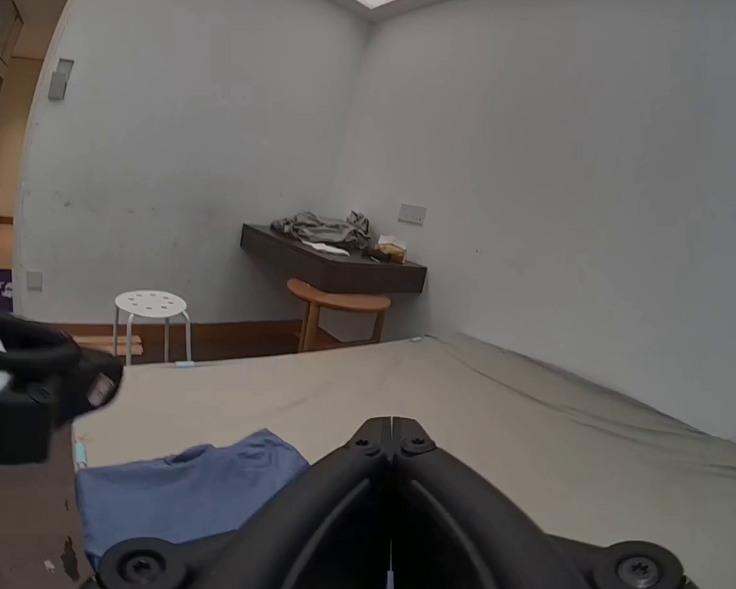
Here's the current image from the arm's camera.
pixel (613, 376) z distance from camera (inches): 45.3
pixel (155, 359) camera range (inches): 72.1
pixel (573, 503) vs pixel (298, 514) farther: pixel (573, 503)
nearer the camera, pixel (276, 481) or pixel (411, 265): pixel (276, 481)
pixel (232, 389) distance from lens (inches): 32.6
